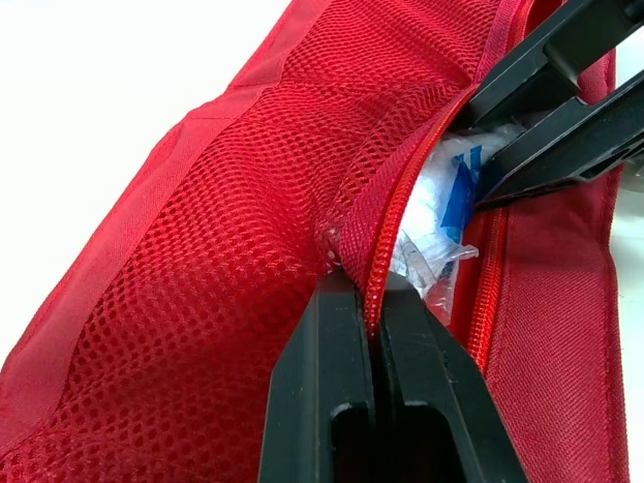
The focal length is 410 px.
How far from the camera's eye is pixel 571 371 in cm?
12.6

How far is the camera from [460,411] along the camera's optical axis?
57mm

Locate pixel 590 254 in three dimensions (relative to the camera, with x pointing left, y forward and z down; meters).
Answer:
(-0.101, 0.152, 0.005)

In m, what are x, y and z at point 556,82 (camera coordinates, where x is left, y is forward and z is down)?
(-0.072, 0.123, -0.049)

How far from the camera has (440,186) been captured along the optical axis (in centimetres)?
12.0

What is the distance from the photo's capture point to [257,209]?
0.112m

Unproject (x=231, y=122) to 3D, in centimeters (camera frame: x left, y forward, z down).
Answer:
(3.3, 14.4, -4.2)

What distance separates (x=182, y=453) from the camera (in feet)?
0.286

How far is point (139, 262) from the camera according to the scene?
11.0cm

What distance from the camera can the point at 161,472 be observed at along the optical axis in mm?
84

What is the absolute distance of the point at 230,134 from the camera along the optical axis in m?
0.138

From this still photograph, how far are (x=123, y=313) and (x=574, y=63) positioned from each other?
0.493 ft

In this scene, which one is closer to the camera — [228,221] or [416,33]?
[228,221]

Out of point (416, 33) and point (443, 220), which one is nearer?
point (443, 220)

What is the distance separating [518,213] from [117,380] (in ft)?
0.445

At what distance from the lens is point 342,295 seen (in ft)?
0.232

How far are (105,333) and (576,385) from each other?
0.451ft

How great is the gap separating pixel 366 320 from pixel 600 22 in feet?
0.388

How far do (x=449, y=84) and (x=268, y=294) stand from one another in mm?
97

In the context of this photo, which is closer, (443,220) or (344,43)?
(443,220)

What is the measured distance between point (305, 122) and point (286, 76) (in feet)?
0.095
